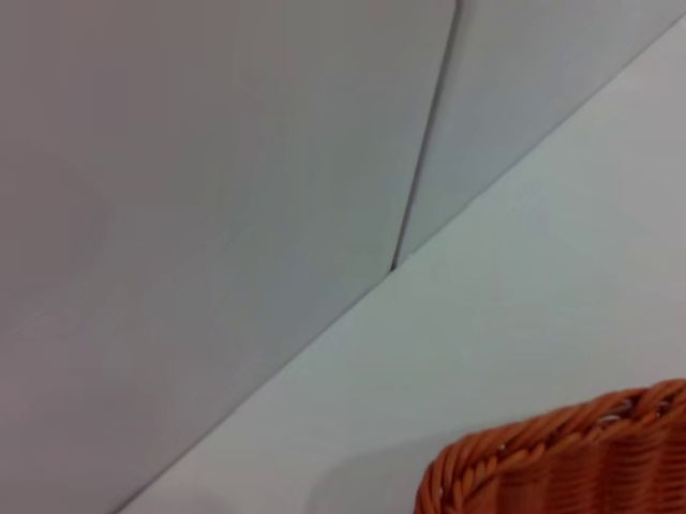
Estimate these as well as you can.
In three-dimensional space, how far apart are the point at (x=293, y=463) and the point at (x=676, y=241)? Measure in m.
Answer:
The distance is about 0.281 m.
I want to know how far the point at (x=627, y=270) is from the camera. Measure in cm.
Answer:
It's 39.8 cm away.
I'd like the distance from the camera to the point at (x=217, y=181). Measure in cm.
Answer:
Somewhere near 20.3 cm.
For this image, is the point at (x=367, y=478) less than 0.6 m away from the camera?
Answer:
Yes
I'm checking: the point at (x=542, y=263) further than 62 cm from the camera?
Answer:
No
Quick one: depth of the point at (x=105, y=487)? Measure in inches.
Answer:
It's about 10.5 in away.
